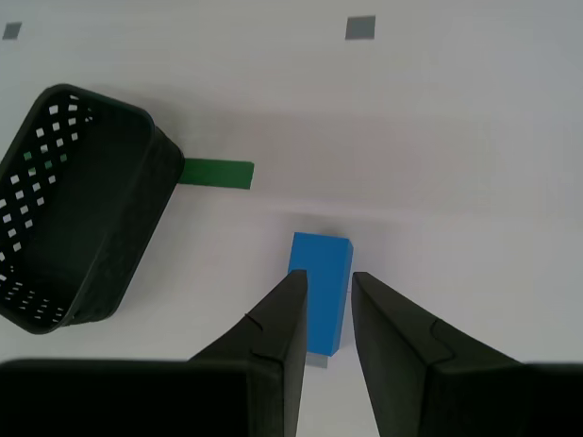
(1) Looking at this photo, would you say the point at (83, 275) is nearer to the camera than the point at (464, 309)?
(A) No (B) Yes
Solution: (A) No
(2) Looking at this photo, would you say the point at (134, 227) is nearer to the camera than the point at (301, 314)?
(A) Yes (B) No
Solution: (B) No
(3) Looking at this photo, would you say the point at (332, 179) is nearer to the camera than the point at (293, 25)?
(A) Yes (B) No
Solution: (A) Yes
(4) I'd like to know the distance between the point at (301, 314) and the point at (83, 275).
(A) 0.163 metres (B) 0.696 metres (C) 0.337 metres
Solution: (C) 0.337 metres
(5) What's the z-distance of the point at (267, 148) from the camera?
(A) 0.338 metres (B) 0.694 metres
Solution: (A) 0.338 metres
